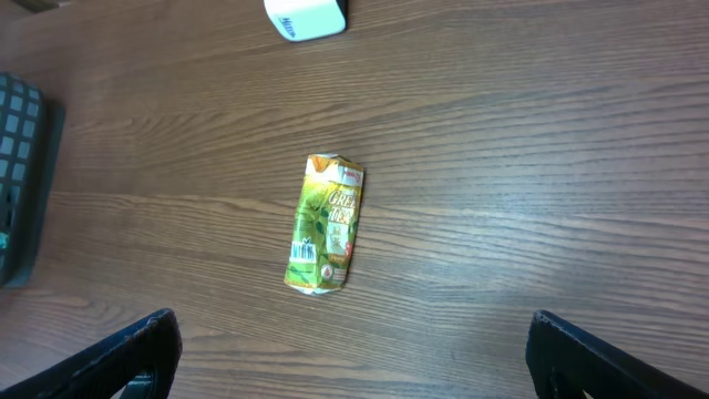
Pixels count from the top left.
How far in front of the end effector tip, along its axis, is the white barcode scanner? Tell me briefly. 40 cm ahead.
In the direction the gripper is pointing, how far off is the green packet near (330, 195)? Tell me briefly. 25 cm along the approach axis.
teleop check: sideways distance from claw to the white barcode scanner? Answer in a sentence. I'd say 6 cm to the left.
